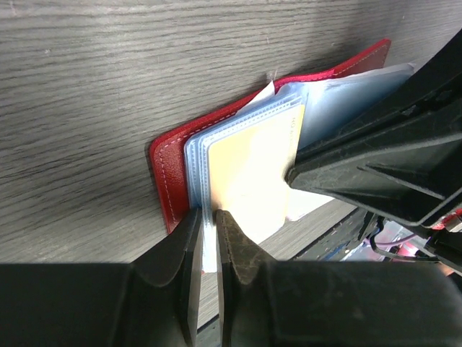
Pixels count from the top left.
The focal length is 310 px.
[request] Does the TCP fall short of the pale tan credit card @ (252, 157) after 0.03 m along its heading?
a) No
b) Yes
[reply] a) No
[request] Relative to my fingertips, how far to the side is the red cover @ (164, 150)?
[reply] Left: 0.015 m.
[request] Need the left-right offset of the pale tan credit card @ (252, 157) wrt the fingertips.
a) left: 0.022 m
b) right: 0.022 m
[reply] b) right: 0.022 m
